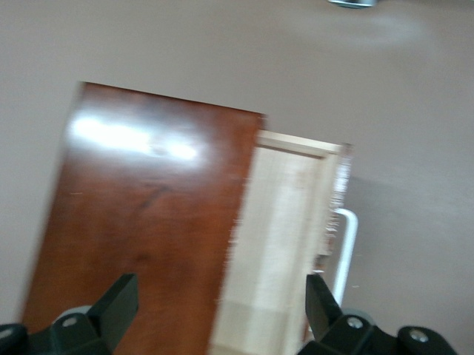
The depth of the box at (x=141, y=222) is 360 mm.
In this image, the depth of the drawer tray at (x=285, y=237) is roughly 416 mm.
